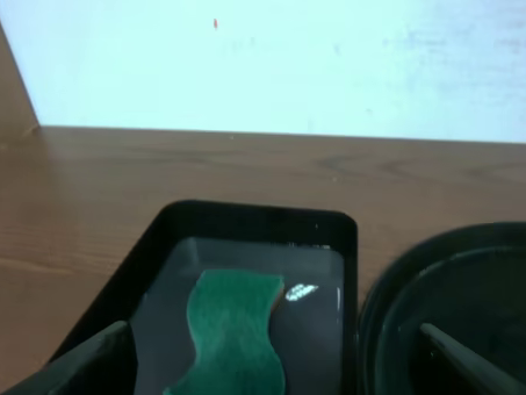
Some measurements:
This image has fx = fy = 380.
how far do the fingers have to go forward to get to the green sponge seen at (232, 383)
About 8.7cm, forward only.
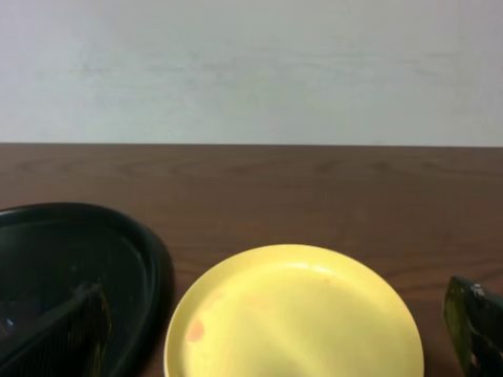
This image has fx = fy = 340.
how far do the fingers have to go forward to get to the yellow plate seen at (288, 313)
About 15.1cm, forward only.
